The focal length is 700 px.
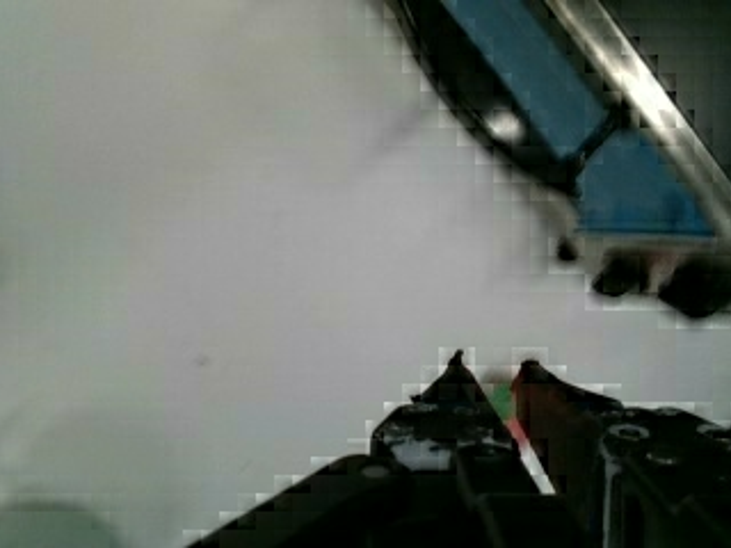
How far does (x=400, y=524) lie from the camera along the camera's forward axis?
10.3 cm

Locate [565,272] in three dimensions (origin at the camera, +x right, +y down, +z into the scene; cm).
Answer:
(13.9, -0.1, 49.1)

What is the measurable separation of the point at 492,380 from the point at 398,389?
0.216ft

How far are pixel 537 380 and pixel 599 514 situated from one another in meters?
0.04

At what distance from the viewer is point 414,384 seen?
1.624ft

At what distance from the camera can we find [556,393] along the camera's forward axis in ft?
0.47

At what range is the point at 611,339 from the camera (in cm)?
49.1

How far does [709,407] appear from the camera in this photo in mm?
485

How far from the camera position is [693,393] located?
0.48 m

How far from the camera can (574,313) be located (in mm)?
492

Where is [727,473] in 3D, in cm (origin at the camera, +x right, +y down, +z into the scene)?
(5.4, 3.0, 10.6)

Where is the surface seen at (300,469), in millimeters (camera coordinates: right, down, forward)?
(-46, 139, 503)

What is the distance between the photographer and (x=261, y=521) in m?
0.09

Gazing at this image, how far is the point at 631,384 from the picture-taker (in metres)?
0.49

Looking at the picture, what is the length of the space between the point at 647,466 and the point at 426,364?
15.24 inches
